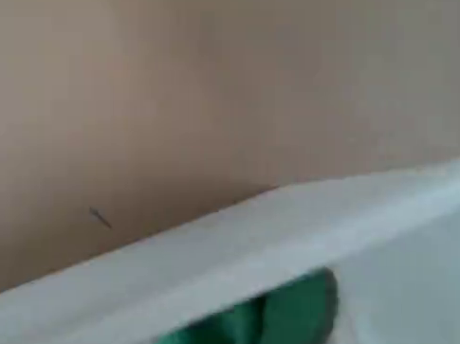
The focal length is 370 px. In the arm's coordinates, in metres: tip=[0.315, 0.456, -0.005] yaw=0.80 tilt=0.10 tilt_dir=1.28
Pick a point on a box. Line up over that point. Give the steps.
Box: at (198, 257)
Spot straight below the gripper: (169, 321)
Gap right in the image ≈ 0.007 m
Gap up in the image ≈ 0.042 m
Image right, in the arm's axes = (cos(yaw), sin(yaw)) = (cos(0.80), sin(0.80)) = (0.697, 0.717)
Image up, in the arm's axes = (-sin(yaw), cos(yaw)) = (-0.717, 0.697)
Move = gap right × image right + gap up × image up = 0.007 × (0.697, 0.717) + 0.042 × (-0.717, 0.697) = (-0.025, 0.034) m
New position = tip + move = (0.315, 0.456) + (-0.025, 0.034) = (0.290, 0.490) m
Distance to move = √((-0.025)² + 0.034²) = 0.042 m
Lined up already (within 0.02 m)? 0.042 ≥ 0.02, so no
